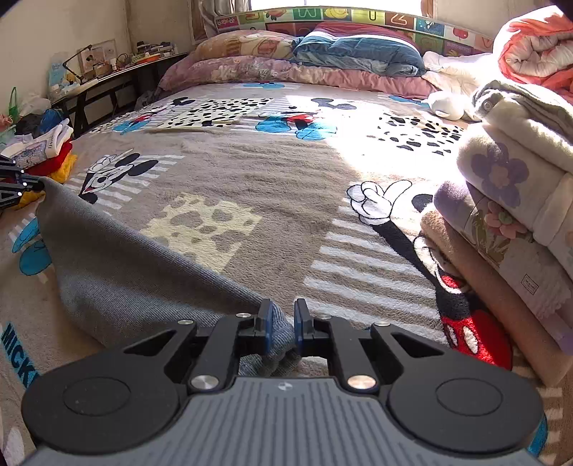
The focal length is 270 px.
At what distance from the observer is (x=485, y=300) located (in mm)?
203

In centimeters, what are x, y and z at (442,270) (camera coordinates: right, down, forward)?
(16.8, 3.0, 24.6)

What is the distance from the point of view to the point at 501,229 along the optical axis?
17.0 cm

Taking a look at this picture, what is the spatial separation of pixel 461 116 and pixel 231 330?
0.898 meters

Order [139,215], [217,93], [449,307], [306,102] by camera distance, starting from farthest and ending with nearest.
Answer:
1. [217,93]
2. [306,102]
3. [139,215]
4. [449,307]

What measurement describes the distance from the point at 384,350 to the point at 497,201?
0.193 metres

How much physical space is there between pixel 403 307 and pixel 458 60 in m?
1.378

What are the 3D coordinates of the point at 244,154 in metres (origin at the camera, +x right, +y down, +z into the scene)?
(-0.069, -0.153, 0.452)

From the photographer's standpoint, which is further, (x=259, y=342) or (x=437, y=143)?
(x=437, y=143)

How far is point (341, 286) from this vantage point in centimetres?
24.2

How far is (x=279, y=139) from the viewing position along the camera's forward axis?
1.649ft

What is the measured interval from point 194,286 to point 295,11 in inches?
65.49

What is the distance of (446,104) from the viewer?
0.627 metres

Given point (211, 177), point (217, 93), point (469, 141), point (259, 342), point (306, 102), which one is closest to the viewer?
point (259, 342)

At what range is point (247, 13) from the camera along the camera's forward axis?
118.4 centimetres

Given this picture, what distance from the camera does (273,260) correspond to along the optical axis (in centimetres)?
27.4

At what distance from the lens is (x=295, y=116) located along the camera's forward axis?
0.619 metres

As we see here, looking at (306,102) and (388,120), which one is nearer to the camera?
(388,120)

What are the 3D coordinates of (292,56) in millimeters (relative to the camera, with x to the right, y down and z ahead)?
(41, -851, 1018)

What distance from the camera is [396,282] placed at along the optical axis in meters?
0.240

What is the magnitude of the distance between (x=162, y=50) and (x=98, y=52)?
58.7 centimetres

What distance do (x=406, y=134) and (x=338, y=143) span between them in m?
0.185
